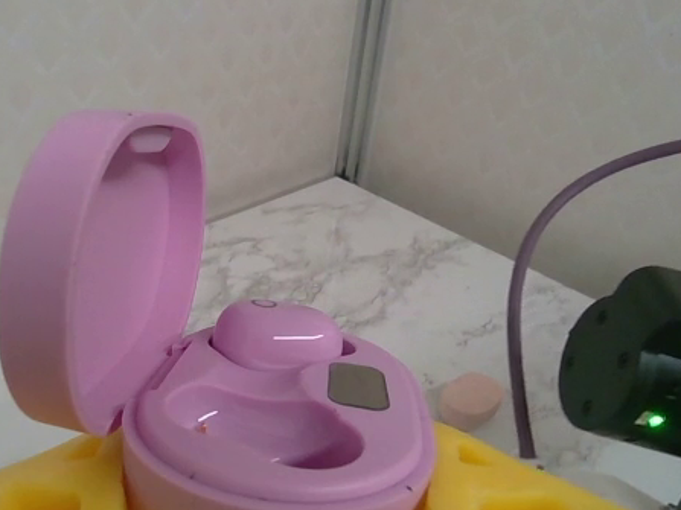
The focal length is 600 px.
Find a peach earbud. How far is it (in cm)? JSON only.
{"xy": [473, 399], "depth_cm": 50.0}
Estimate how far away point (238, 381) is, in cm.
8.5
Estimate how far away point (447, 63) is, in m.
0.793
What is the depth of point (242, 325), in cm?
9.2
